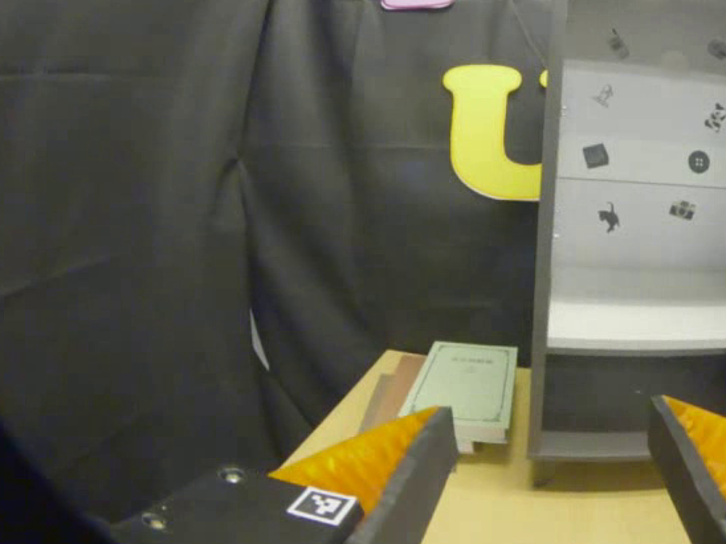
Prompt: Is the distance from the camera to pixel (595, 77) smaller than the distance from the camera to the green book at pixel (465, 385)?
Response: Yep.

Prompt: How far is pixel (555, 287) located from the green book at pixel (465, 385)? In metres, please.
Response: 0.270

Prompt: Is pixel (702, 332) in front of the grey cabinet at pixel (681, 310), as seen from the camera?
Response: Yep.

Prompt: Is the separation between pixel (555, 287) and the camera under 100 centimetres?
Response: Yep.

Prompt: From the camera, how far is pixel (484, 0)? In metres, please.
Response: 0.760

